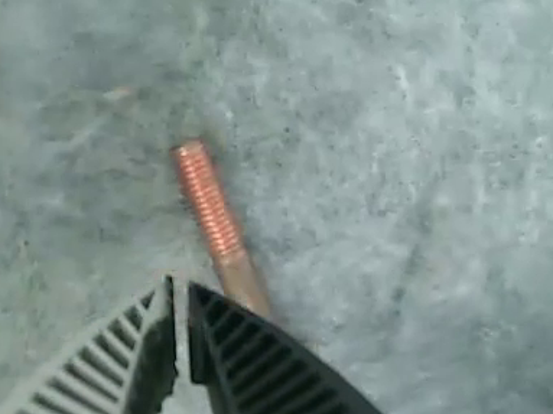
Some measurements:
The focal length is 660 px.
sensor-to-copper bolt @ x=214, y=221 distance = 17.0 cm
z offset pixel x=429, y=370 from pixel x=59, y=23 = 5.4 cm
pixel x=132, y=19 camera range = 16.0 cm
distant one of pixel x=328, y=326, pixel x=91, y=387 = pixel x=328, y=326
